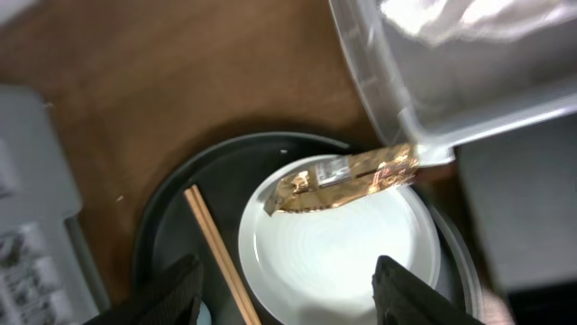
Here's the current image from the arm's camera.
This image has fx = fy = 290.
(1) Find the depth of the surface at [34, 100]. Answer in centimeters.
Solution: Estimated at 35.5cm.
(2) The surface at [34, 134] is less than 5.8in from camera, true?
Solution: No.
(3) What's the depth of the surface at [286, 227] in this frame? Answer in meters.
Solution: Roughly 0.306m.
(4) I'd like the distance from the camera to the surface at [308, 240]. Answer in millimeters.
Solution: Approximately 302mm.
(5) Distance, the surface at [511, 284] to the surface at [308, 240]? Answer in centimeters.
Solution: approx 18.8cm
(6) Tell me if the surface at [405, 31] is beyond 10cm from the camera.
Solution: Yes.
